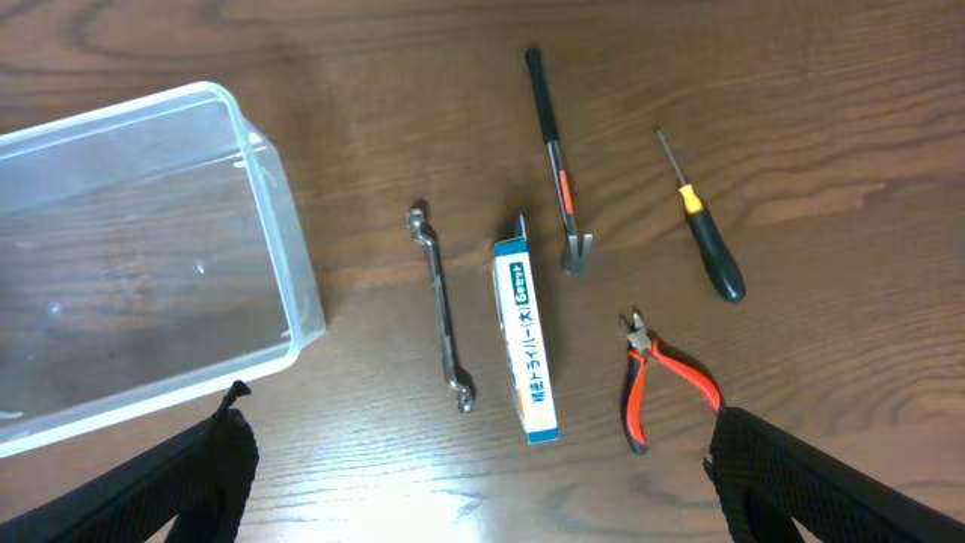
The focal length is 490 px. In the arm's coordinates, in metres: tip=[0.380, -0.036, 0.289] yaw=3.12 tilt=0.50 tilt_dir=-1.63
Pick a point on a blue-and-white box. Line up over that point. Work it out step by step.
Blue-and-white box: pixel (517, 308)
Spot straight below the gripper: (471, 339)
Error right in the image ~ 0.029 m
Error up in the image ~ 0.026 m
Image right, in the arm's axes = (cos(yaw), sin(yaw)) = (cos(3.12), sin(3.12)) = (-1.000, 0.022)
Image up, in the arm's axes = (-sin(yaw), cos(yaw)) = (-0.022, -1.000)
Move = error right * image right + error up * image up = 0.029 * (-1.000, 0.022) + 0.026 * (-0.022, -1.000) = (-0.030, -0.025) m
Goal = tip + move = (0.380, -0.036) + (-0.030, -0.025) = (0.350, -0.061) m
Length of the move = sqrt((-0.030)**2 + (-0.025)**2) = 0.039 m
Lined up already (within 0.02 m)? 0.039 >= 0.02, so no
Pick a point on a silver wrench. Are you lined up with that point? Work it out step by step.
Silver wrench: pixel (424, 234)
Spot straight below the gripper: (471, 339)
Error right in the image ~ -0.038 m
Error up in the image ~ 0.083 m
Image right, in the arm's axes = (cos(yaw), sin(yaw)) = (cos(3.12), sin(3.12)) = (-1.000, 0.022)
Image up, in the arm's axes = (-sin(yaw), cos(yaw)) = (-0.022, -1.000)
Move = error right * image right + error up * image up = -0.038 * (-1.000, 0.022) + 0.083 * (-0.022, -1.000) = (0.036, -0.084) m
Goal = tip + move = (0.380, -0.036) + (0.036, -0.084) = (0.416, -0.120) m
Length of the move = sqrt(0.036**2 + (-0.084)**2) = 0.091 m
Lined up (within 0.02 m)? 0.091 >= 0.02, so no
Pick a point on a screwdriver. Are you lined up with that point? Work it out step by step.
Screwdriver: pixel (721, 269)
Spot straight below the gripper: (471, 339)
Error right in the image ~ 0.194 m
Error up in the image ~ 0.057 m
Image right, in the arm's axes = (cos(yaw), sin(yaw)) = (cos(3.12), sin(3.12)) = (-1.000, 0.022)
Image up, in the arm's axes = (-sin(yaw), cos(yaw)) = (-0.022, -1.000)
Move = error right * image right + error up * image up = 0.194 * (-1.000, 0.022) + 0.057 * (-0.022, -1.000) = (-0.195, -0.053) m
Goal = tip + move = (0.380, -0.036) + (-0.195, -0.053) = (0.185, -0.089) m
Length of the move = sqrt((-0.195)**2 + (-0.053)**2) = 0.202 m
Lined up (within 0.02 m)? 0.202 >= 0.02, so no
